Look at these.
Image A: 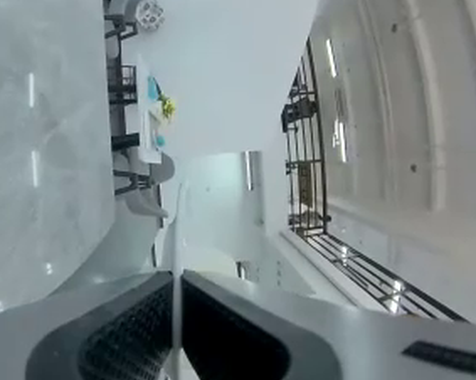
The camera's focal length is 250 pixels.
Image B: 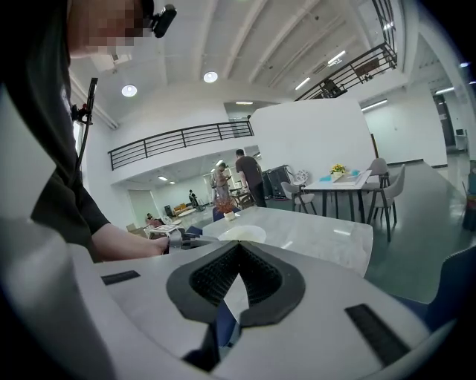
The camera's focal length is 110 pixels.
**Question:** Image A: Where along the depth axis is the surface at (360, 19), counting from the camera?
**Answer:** ~5.99 metres

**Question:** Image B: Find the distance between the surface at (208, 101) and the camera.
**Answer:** ~4.23 metres

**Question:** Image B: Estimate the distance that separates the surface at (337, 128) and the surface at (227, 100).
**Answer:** ~4.77 metres

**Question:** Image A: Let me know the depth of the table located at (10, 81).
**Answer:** ~0.28 metres

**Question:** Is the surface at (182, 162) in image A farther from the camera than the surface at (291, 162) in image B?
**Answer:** Yes

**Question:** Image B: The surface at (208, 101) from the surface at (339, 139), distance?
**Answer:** ~5.13 metres

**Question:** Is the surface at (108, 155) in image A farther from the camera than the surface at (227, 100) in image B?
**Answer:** No

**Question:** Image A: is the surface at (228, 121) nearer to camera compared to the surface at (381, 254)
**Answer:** Yes

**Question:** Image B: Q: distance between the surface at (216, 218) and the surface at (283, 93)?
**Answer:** ~8.38 metres

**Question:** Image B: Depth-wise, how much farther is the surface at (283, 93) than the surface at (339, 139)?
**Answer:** ~3.74 metres

